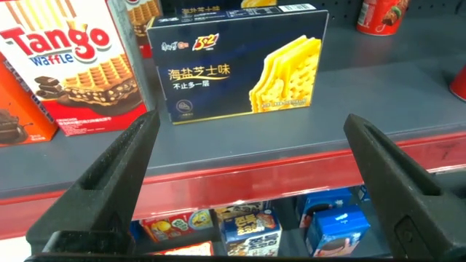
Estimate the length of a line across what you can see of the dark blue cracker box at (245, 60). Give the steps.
True size ~ 14.8 cm
Endpoints: (158, 72), (321, 50)
Size in pixels = sqrt((321 - 158)**2 + (72 - 50)**2) = 164 px
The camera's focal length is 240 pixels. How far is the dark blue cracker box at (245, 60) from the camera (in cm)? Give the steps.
Distance from the camera = focal length * true size / size in pixels = 240 * 14.8 / 164 = 21.7 cm
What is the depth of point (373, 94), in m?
0.269
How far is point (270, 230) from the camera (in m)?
0.412
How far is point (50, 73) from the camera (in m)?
0.189
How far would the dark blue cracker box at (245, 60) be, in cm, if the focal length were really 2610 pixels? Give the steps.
Distance from the camera = focal length * true size / size in pixels = 2610 * 14.8 / 164 = 235.5 cm
